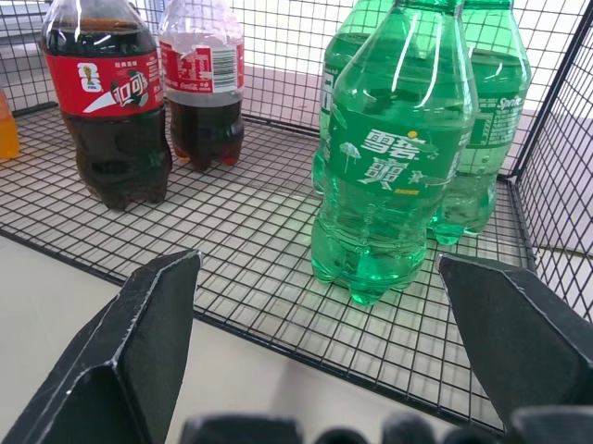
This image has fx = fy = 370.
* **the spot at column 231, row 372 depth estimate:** 6.6 in
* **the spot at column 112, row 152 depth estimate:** 9.2 in
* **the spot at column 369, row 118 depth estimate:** 5.8 in
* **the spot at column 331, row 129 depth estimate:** 6.6 in
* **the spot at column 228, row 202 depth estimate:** 11.3 in
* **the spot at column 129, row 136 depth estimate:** 9.2 in
